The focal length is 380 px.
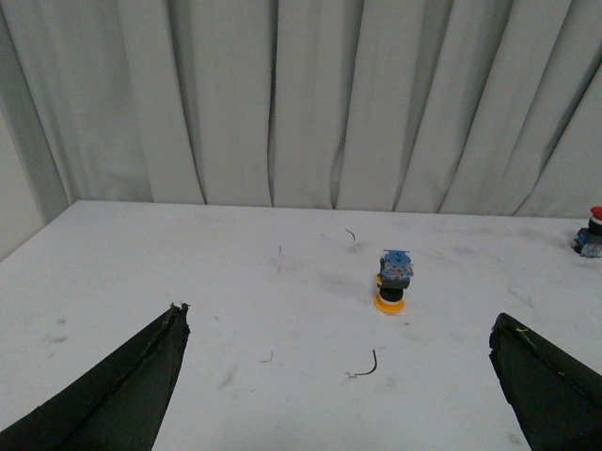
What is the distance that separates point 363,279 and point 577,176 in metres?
0.441

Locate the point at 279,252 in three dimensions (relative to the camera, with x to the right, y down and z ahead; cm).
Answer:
(-3.4, 3.4, 58.4)

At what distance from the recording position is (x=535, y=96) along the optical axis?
562 millimetres

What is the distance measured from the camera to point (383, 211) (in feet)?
2.322

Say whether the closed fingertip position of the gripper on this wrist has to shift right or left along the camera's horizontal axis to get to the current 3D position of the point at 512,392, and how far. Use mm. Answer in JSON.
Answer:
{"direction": "right", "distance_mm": 42}

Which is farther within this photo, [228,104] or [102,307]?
[228,104]

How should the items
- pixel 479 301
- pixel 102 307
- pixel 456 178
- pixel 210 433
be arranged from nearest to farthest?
pixel 210 433, pixel 102 307, pixel 479 301, pixel 456 178

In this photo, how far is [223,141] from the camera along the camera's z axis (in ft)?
2.021

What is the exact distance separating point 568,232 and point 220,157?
63.2cm

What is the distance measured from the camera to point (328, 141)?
615mm

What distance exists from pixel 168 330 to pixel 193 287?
1.433 ft

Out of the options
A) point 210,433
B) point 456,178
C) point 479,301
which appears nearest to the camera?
point 210,433

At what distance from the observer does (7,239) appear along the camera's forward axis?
0.557 m

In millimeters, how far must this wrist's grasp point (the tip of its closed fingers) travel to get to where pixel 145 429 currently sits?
52

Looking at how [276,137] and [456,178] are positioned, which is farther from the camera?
[456,178]

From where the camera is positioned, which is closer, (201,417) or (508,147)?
(201,417)

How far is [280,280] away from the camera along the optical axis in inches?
20.73

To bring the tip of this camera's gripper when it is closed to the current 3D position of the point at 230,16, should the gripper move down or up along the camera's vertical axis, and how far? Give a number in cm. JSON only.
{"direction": "up", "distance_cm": 31.4}

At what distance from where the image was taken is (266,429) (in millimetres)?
337

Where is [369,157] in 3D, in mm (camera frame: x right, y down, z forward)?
(113, -123, 628)

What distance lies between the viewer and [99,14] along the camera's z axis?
0.522 metres

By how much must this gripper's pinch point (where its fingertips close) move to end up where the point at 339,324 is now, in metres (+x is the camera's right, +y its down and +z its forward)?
(0.037, 0.093, 0.355)

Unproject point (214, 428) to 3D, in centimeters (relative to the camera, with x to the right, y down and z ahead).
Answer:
(-7.8, 17.9, 33.6)

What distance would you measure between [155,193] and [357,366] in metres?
0.485

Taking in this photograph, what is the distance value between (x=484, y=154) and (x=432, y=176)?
89mm

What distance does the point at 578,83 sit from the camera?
21.69 inches

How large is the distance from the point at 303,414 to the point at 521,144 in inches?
21.31
